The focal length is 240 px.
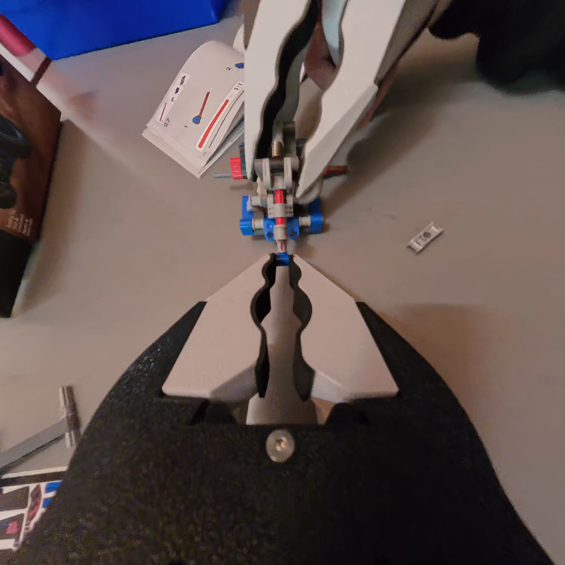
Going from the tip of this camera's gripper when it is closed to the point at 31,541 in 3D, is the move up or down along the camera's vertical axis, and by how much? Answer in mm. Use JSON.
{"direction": "down", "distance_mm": 58}

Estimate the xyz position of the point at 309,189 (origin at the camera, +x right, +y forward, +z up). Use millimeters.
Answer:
(17, 144, 56)

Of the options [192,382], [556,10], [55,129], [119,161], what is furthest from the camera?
[55,129]

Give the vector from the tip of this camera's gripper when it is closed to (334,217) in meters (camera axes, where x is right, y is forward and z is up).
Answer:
(0.038, 0.022, 0.034)

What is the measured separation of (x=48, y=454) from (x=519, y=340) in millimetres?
292

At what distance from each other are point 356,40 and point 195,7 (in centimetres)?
30.3

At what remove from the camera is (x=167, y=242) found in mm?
196

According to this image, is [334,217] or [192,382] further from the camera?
[334,217]

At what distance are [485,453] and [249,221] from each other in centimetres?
14.8

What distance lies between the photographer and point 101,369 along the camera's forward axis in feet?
0.550

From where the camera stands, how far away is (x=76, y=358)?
6.85 inches

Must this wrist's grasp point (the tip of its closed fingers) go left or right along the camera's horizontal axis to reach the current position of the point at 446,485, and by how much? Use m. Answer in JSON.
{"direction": "right", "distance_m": 0.031}

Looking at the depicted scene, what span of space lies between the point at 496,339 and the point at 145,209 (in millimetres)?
273

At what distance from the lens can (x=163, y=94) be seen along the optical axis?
0.876 ft

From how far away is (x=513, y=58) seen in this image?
16.5cm

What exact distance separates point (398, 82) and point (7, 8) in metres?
0.474

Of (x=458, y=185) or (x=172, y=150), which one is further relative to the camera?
(x=172, y=150)

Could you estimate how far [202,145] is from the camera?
0.709 ft

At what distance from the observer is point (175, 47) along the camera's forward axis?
0.971 feet

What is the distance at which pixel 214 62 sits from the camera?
0.227m

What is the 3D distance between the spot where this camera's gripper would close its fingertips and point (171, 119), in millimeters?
202

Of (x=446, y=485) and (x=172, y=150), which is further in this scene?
(x=172, y=150)

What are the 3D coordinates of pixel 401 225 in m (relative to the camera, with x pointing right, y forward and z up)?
(0.082, 0.163, 0.039)

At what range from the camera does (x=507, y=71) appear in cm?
17.3

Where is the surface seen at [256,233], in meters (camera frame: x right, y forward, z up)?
(-0.018, 0.166, 0.035)

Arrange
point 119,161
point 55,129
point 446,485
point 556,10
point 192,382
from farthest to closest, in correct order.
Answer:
point 55,129, point 119,161, point 556,10, point 192,382, point 446,485

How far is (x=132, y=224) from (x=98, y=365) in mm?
118
